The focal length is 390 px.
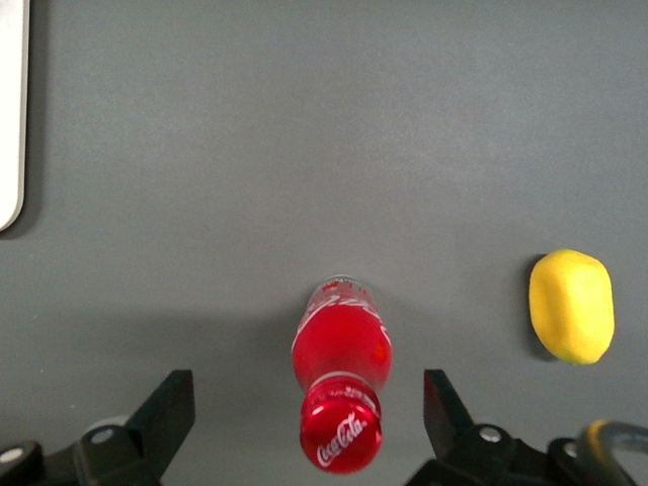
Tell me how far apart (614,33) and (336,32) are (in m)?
0.21

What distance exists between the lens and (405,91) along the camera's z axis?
294mm

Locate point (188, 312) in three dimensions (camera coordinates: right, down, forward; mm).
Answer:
(-109, 54, 304)

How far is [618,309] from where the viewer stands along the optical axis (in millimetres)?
299

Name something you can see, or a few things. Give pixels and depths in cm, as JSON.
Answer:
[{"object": "bottle", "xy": [342, 348], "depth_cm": 16.8}]

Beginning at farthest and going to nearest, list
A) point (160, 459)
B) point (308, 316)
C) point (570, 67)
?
point (570, 67)
point (308, 316)
point (160, 459)

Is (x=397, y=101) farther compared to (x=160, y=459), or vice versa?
(x=397, y=101)

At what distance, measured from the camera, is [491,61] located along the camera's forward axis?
0.29 meters

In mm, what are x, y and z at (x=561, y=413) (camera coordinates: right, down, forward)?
(183, 134, 304)

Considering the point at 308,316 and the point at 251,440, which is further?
the point at 251,440

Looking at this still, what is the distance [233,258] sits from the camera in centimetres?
30.2

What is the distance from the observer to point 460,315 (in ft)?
0.99

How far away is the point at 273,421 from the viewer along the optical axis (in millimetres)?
307

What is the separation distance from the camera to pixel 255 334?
304 mm

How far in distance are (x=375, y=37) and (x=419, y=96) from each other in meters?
0.06

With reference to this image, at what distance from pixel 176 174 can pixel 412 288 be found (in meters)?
0.20

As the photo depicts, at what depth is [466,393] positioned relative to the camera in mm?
304

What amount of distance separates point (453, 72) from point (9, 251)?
14.61 inches
